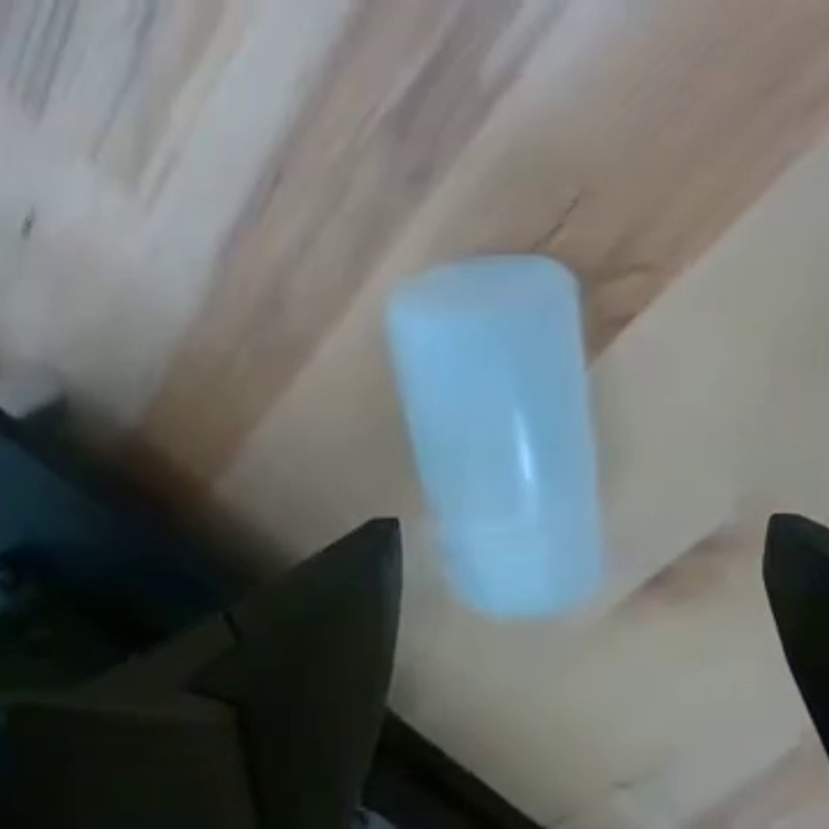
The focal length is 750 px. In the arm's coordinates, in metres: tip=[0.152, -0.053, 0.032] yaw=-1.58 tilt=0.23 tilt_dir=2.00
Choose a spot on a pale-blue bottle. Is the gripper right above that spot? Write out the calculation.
Pale-blue bottle: at (496, 429)
Spot straight below the gripper: (615, 409)
Error right in the image ~ -0.018 m
Error up in the image ~ 0.007 m, after correcting for the viewing angle (in raw pixels, the point is below the landing spot)
Image right, in the arm's axes = (cos(yaw), sin(yaw)) = (cos(-1.58), sin(-1.58)) = (-0.009, -1.000)
Image up, in the arm's axes = (-sin(yaw), cos(yaw)) = (1.000, -0.009)
Move = error right * image right + error up * image up = -0.018 * (-0.009, -1.000) + 0.007 * (1.000, -0.009) = (0.007, 0.018) m
Goal = tip + move = (0.152, -0.053) + (0.007, 0.018) = (0.159, -0.035) m
Distance to move = sqrt(0.007**2 + 0.018**2) = 0.019 m
Lined up (within 0.02 m)? 0.019 < 0.02, so yes
